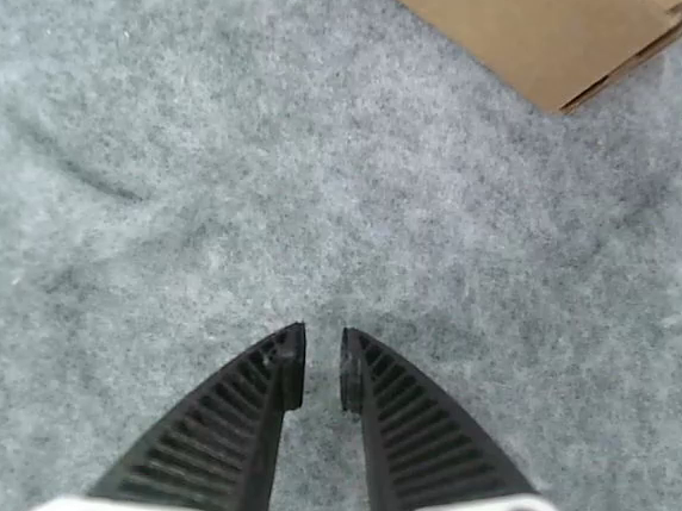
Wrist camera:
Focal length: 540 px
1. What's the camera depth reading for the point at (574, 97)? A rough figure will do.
about 0.15 m
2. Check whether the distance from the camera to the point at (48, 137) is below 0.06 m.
no
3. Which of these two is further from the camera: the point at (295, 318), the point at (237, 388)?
the point at (295, 318)
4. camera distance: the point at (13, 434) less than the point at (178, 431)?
no
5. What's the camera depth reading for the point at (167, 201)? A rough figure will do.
about 0.15 m
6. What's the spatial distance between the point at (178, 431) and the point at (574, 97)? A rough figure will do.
about 0.13 m
